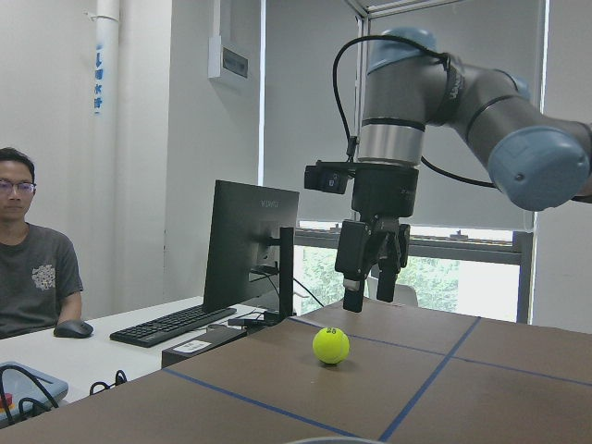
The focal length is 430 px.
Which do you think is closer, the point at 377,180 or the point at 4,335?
the point at 377,180

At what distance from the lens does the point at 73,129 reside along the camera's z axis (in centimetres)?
251.0

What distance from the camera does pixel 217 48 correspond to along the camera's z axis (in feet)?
8.263

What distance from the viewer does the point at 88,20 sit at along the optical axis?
2.563 m

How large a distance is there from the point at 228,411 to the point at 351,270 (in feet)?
0.962

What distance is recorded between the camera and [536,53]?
2.225 metres

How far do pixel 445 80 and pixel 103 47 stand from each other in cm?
232.7

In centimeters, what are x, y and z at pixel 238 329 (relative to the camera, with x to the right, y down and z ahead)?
(-15.1, 27.6, 111.8)

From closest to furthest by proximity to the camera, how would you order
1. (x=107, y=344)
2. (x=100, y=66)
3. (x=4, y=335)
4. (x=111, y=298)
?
1. (x=107, y=344)
2. (x=4, y=335)
3. (x=100, y=66)
4. (x=111, y=298)

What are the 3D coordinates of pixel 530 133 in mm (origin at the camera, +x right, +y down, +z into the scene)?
(231, -89, 422)

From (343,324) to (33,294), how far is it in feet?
3.872

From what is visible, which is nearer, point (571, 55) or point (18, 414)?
point (18, 414)

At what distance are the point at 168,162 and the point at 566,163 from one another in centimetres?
213.9

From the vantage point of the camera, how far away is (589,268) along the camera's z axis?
6.848ft

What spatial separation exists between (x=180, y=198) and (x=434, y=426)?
80.66 inches

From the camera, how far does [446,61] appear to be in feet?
1.592

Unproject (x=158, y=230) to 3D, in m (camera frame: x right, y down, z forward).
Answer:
(-0.748, 0.038, 2.337)

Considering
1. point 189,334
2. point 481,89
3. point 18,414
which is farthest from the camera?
point 189,334

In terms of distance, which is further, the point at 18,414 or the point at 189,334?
the point at 189,334

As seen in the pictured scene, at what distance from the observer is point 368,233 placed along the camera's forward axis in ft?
1.595

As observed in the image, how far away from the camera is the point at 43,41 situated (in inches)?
91.80

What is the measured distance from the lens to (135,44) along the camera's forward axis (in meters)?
2.368

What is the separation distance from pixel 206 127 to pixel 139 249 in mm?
812
